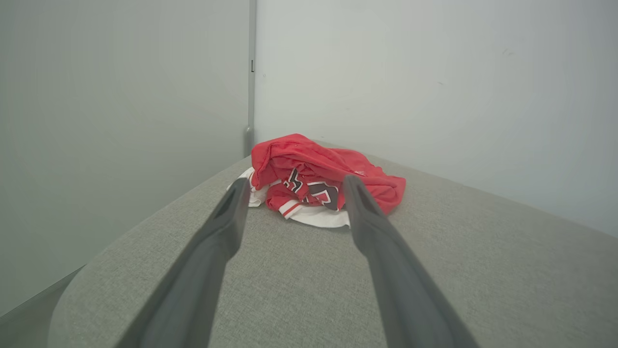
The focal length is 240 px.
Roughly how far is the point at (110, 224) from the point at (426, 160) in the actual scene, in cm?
79.4 centimeters.
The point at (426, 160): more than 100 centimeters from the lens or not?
No.
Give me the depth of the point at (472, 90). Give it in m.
0.549 meters.
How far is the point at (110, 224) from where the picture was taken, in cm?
51.3 centimeters.
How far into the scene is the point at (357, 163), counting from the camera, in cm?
38.1 centimeters.
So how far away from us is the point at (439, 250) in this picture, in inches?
11.2 inches.
